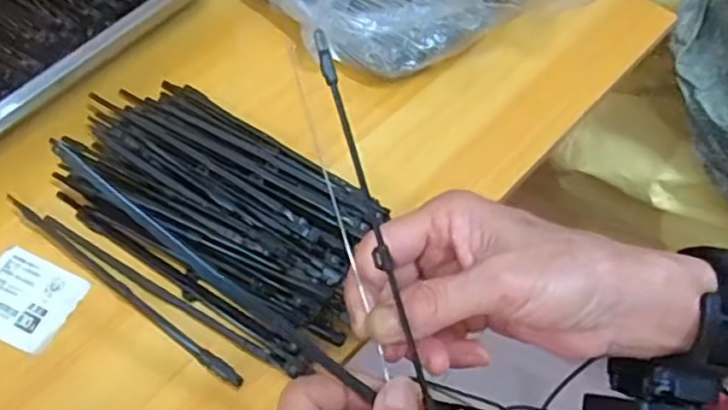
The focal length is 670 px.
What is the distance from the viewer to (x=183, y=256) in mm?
385

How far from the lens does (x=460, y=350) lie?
0.294 m

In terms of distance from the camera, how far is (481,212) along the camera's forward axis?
0.937ft

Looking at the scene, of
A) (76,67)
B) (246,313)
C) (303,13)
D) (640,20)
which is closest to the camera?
(246,313)

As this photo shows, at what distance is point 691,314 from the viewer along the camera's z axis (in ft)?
0.930

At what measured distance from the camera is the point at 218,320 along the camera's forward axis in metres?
0.371

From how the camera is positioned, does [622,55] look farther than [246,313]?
Yes

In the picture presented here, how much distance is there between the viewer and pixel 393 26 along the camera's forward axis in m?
0.451

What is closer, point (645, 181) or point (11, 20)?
point (11, 20)

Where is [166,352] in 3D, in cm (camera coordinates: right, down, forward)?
(-10.6, 7.9, 36.0)

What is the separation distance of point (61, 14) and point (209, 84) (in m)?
0.114

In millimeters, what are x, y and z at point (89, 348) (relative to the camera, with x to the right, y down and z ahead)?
(-149, 78, 360)

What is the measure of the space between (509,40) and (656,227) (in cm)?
30.6

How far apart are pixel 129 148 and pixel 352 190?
0.457ft

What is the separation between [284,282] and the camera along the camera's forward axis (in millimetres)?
366

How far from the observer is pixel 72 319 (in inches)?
14.50

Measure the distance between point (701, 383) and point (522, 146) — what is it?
0.208 m

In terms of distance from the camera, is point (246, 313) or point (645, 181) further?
point (645, 181)

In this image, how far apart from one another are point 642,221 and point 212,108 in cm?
47.0

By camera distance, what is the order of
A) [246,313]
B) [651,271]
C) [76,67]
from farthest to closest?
[76,67]
[246,313]
[651,271]

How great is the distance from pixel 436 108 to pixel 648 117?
1.063 ft

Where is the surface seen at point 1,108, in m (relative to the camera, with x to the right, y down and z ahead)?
(-0.221, -0.058, 0.395)

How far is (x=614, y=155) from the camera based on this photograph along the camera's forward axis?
66.7 cm
